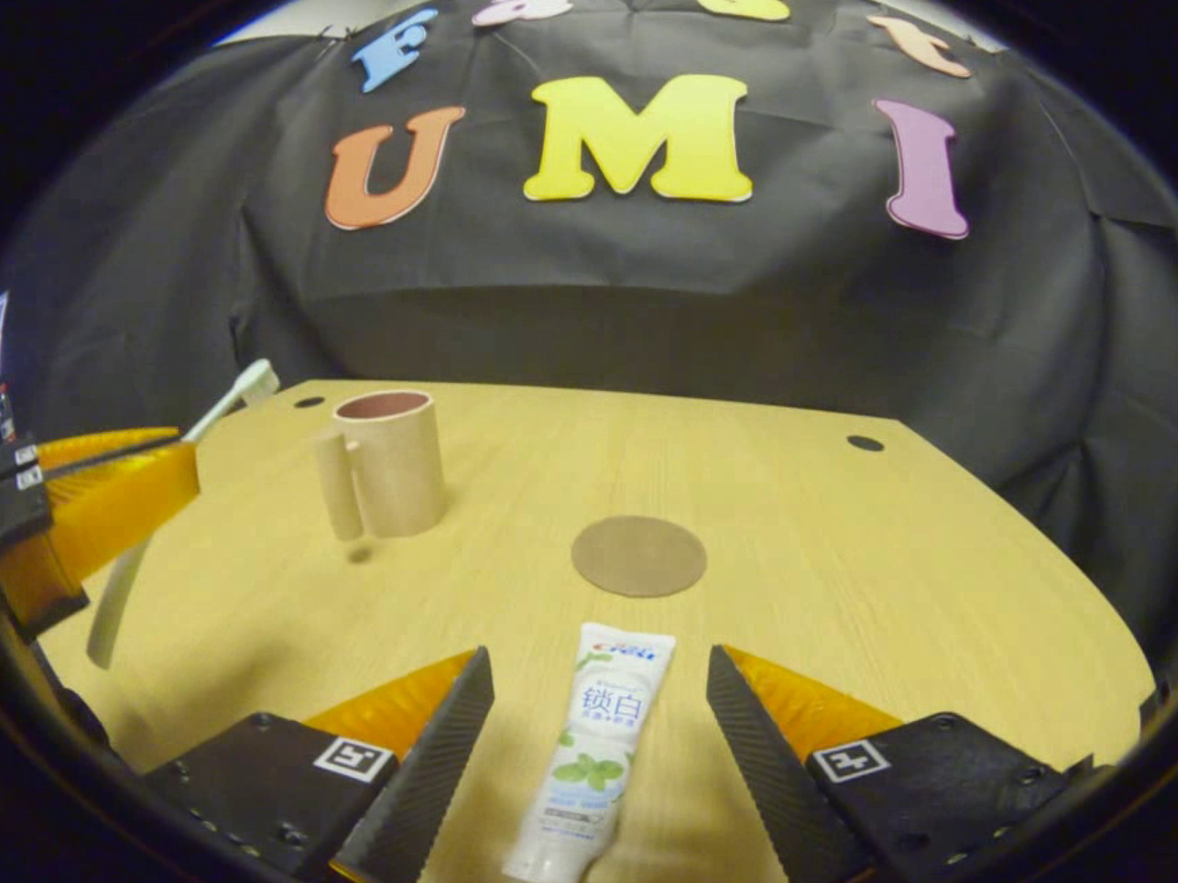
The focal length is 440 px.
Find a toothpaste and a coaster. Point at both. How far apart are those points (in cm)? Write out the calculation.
Toothpaste: at (593, 763), depth ≈ 12.4 cm
Coaster: at (638, 555), depth ≈ 29.0 cm
Offset in the image plane ≈ 6.0 cm
Depth offset = 29.0 - 12.4 = 16.6 cm
Total distance = √(offset in the image plane² + depth offset²) = √(6.0² + 16.6²) = 17.7 cm
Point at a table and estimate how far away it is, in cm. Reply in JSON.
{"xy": [903, 571], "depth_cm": 26.7}
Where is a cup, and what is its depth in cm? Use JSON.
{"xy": [393, 461], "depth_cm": 26.4}
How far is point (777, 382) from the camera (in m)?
0.61
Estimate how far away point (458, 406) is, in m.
0.57
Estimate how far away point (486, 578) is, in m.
0.26
